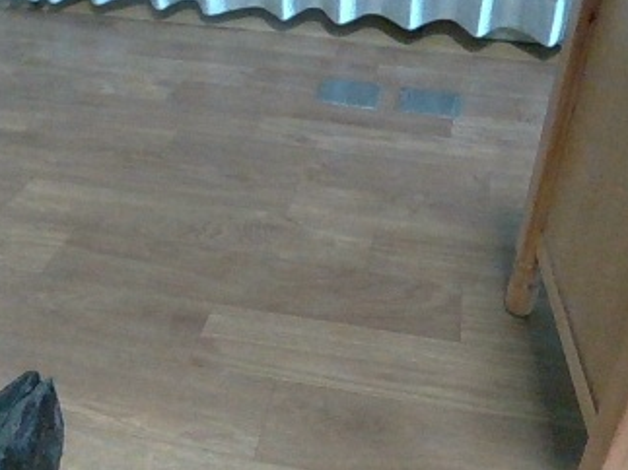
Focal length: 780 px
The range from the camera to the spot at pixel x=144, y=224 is 1.133 m.
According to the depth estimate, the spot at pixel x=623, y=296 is 0.607 m from the camera.
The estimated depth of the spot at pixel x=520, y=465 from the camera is 0.784 m.
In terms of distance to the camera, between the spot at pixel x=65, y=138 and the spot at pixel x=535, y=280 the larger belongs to the spot at pixel x=65, y=138.
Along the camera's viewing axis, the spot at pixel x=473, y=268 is 1.084 m out.
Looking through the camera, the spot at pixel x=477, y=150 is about 1.402 m away.
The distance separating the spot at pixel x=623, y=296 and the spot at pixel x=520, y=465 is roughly 0.258 m.
